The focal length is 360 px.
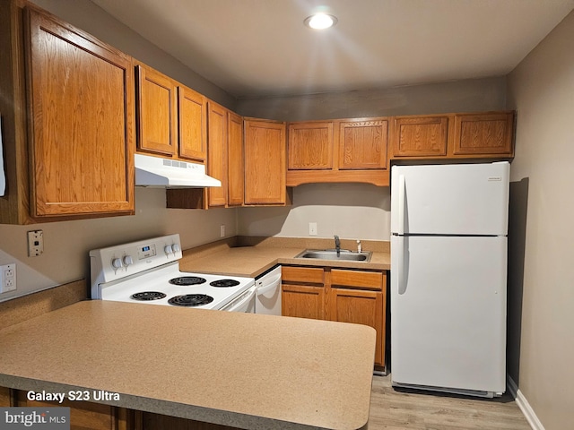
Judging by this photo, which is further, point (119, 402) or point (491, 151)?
point (491, 151)

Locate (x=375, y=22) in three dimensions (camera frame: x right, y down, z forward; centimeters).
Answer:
(50, -108, 202)

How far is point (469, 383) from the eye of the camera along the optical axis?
8.29 ft

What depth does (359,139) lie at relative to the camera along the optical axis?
305 cm

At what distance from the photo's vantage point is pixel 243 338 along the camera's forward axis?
1379mm

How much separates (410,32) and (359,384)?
6.56ft

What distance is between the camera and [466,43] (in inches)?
90.4

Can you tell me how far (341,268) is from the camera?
2902mm

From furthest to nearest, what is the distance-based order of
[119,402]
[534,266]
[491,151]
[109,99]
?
[491,151] > [534,266] > [109,99] > [119,402]

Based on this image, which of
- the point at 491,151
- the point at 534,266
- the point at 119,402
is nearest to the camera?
the point at 119,402

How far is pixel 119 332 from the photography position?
4.70ft

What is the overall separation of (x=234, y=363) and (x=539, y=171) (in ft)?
7.27

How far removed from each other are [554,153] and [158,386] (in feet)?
7.68

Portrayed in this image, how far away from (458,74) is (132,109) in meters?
2.53

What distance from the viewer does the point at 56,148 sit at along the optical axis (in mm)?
1319

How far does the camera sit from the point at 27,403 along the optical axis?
1203mm

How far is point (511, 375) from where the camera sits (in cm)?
266

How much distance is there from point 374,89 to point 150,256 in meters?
2.39

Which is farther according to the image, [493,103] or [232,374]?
[493,103]

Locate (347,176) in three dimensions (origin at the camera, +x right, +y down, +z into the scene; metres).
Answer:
(0.52, -0.34, 3.11)

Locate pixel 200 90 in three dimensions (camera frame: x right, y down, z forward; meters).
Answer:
(-0.71, -1.02, 2.96)

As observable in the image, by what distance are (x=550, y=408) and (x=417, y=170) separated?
160cm

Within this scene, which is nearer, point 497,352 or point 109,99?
point 109,99
